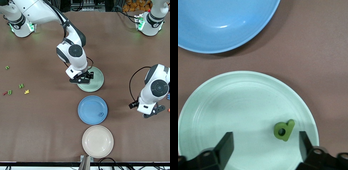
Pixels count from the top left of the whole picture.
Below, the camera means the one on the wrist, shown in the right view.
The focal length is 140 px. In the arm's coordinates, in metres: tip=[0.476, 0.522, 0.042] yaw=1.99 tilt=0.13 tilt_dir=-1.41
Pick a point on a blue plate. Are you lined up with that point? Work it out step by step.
Blue plate: at (214, 21)
Going straight down, the gripper lands at: (271, 123)
Gap right in the image ≈ -0.080 m
Gap up in the image ≈ 0.150 m
Image right, in the arm's axes = (cos(yaw), sin(yaw)) = (cos(1.99), sin(1.99)) = (-0.407, 0.913)
Image up, in the arm's axes = (-sin(yaw), cos(yaw)) = (-0.913, -0.407)
Move = gap right × image right + gap up × image up = -0.080 × (-0.407, 0.913) + 0.150 × (-0.913, -0.407) = (-0.104, -0.134) m
Goal = tip + move = (0.476, 0.522) + (-0.104, -0.134) = (0.372, 0.388) m
Length of the move = √((-0.104)² + (-0.134)²) = 0.170 m
Lined up (within 0.02 m)? 0.170 ≥ 0.02, so no
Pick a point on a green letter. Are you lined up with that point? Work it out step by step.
Green letter: at (283, 130)
Going straight down, the gripper lands at: (271, 123)
Gap right in the image ≈ 0.018 m
Gap up in the image ≈ -0.009 m
Image right, in the arm's axes = (cos(yaw), sin(yaw)) = (cos(1.99), sin(1.99)) = (-0.407, 0.913)
Image up, in the arm's axes = (-sin(yaw), cos(yaw)) = (-0.913, -0.407)
Move = gap right × image right + gap up × image up = 0.018 × (-0.407, 0.913) + (-0.009) × (-0.913, -0.407) = (0.001, 0.020) m
Goal = tip + move = (0.476, 0.522) + (0.001, 0.020) = (0.477, 0.542) m
Length of the move = √(0.001² + 0.020²) = 0.02002 m
Lined up (within 0.02 m)? 0.02002 ≥ 0.02, so no
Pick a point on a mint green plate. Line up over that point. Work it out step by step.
Mint green plate: at (232, 106)
Going straight down, the gripper lands at: (271, 123)
Gap right in the image ≈ -0.060 m
Gap up in the image ≈ 0.026 m
Image right, in the arm's axes = (cos(yaw), sin(yaw)) = (cos(1.99), sin(1.99)) = (-0.407, 0.913)
Image up, in the arm's axes = (-sin(yaw), cos(yaw)) = (-0.913, -0.407)
Move = gap right × image right + gap up × image up = -0.060 × (-0.407, 0.913) + 0.026 × (-0.913, -0.407) = (0.001, -0.065) m
Goal = tip + move = (0.476, 0.522) + (0.001, -0.065) = (0.477, 0.457) m
Length of the move = √(0.001² + (-0.065)²) = 0.065 m
Lined up already (within 0.02 m)? 0.065 ≥ 0.02, so no
